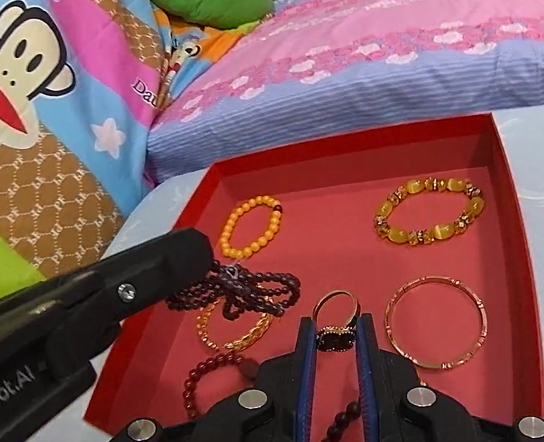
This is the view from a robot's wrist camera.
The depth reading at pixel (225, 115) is 45.3 cm.
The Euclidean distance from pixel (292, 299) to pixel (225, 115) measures 34.7 cm.
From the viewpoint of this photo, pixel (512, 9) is 37.5 cm away.
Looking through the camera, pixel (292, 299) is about 15.8 cm away.
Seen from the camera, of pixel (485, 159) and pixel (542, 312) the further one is pixel (485, 159).
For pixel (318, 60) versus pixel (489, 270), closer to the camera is pixel (489, 270).
